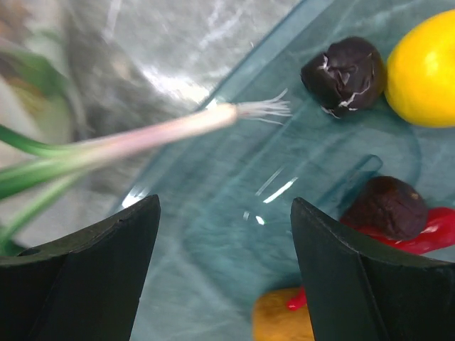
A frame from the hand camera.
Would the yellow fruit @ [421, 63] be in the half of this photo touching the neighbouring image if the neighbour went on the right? yes
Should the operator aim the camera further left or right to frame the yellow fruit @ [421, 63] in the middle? right
